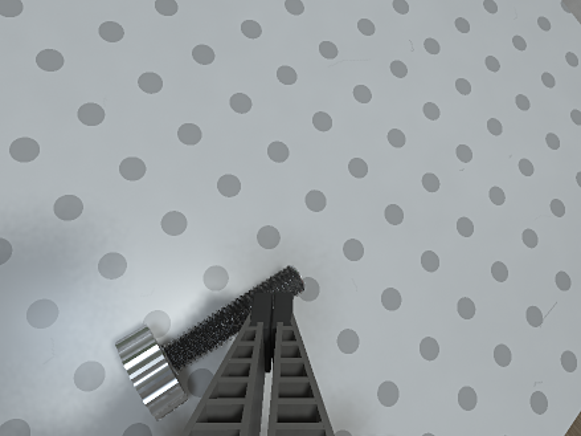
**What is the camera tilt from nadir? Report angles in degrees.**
20

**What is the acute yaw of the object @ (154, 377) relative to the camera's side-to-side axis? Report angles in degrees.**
32

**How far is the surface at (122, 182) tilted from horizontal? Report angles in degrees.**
0

